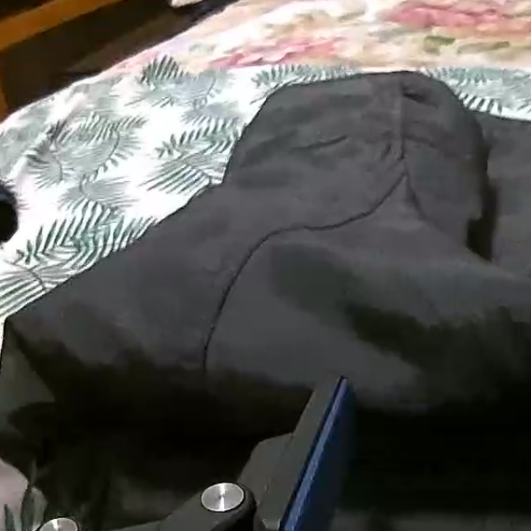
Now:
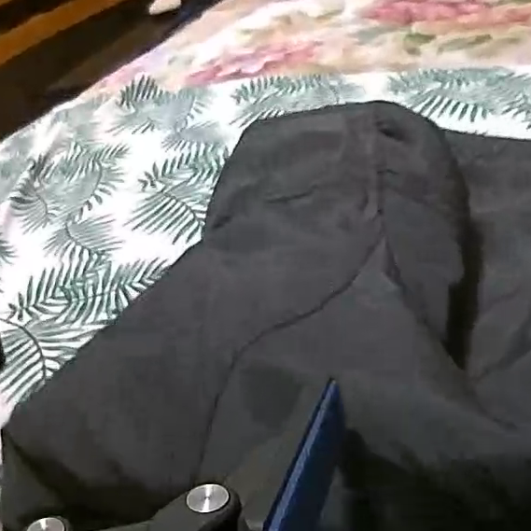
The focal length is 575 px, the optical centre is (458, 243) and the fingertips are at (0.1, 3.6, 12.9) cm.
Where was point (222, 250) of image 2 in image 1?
[242, 187]
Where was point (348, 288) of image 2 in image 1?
[369, 214]
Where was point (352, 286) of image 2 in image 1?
[373, 213]
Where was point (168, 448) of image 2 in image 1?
[181, 331]
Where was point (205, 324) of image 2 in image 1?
[224, 240]
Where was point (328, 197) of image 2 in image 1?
[351, 145]
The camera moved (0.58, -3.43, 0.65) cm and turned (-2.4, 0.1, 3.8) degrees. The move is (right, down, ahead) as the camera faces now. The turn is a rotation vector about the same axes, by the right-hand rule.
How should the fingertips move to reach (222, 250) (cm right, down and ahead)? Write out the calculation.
Same point in image 1: (242, 187)
Lens distortion: noticeable, but triangulation still works here
Without the rotation = (242, 187) rotated by (2.4, -0.1, -3.8) degrees = (236, 177)
Disparity in y = 177 - 250 = -73 px
Pixels from centre = 177 - 243 = -66 px
Depth = (focal length * move down - pixels from centre * move ahead) / disparity = (575 * (-3.43) - (-66) * 0.65) / (-73) = (-1972.25 - (-42.9)) / (-73) = -1929.35 / (-73) = 26.4 cm
Right of the camera ~ -11.5 cm
Down from the camera ~ 0.4 cm
Offset = (right, down, depth) - fingertips = (-11.5, 0.4, 26.4) - (0.1, 3.6, 12.9) = (-11.6, -3.2, 13.5) cm
Between the fingers? no
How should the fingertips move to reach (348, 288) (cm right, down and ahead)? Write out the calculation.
Same point in image 1: (369, 214)
Lens distortion: small
Without the rotation = (369, 214) rotated by (2.4, -0.1, -3.8) degrees = (365, 196)
Disparity in y = 196 - 288 = -92 px
Pixels from centre = 196 - 243 = -47 px
Depth = (focal length * move down - pixels from centre * move ahead) / disparity = (575 * (-3.43) - (-47) * 0.65) / (-92) = (-1972.25 - (-30.55)) / (-92) = -1941.7 / (-92) = 21.1 cm
Right of the camera = (x - centre x) * depth / focal length = (348 - 458) * 21.1 / 575 = -4.0 cm
Down from the camera = (y - centre y) * depth / focal length = (288 - 243) * 21.1 / 575 = 1.7 cm
Offset = (right, down, depth) - fingertips = (-4.0, 1.7, 21.1) - (0.1, 3.6, 12.9) = (-4.1, -1.9, 8.2) cm
Between the fingers? no
